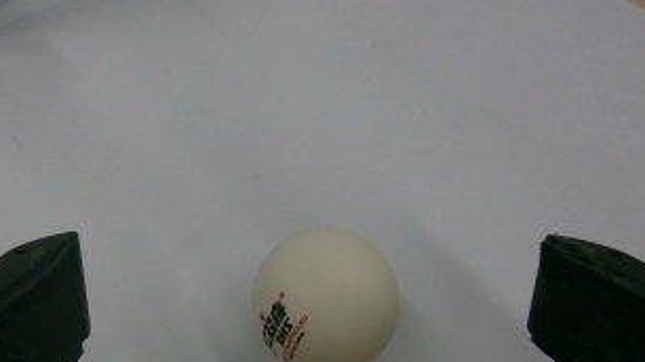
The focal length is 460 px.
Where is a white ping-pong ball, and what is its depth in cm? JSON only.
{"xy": [325, 304], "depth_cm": 10.8}
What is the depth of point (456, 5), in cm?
23.4
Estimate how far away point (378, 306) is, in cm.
11.2
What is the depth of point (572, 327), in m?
0.081
